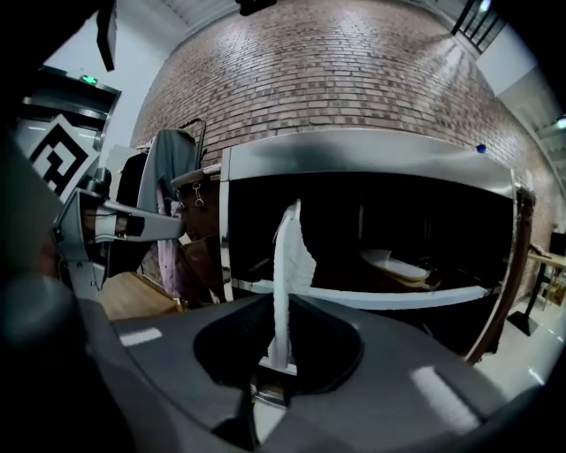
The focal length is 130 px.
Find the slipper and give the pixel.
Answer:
[284, 265]

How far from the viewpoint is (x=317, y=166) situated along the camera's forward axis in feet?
0.664

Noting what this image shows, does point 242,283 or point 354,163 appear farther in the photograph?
point 242,283

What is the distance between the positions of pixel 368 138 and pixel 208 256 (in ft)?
1.338

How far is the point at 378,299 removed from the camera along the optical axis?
8.32 inches

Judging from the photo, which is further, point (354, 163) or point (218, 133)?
point (218, 133)

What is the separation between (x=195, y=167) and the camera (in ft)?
1.899

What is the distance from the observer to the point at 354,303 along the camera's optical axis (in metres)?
0.225

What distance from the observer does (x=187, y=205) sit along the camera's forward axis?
353 mm

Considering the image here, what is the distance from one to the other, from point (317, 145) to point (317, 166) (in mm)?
38

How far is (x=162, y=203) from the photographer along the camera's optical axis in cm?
47.6

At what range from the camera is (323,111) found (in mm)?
612

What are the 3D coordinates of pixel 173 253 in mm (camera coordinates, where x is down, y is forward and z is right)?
(120, 478, -484)

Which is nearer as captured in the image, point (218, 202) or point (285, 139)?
point (285, 139)

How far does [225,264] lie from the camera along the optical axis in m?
0.281

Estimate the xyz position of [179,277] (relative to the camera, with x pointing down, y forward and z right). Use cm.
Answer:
(23.0, 48.4, -47.3)

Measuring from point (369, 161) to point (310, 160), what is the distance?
9.3 centimetres

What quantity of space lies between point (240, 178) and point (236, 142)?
28.25 inches
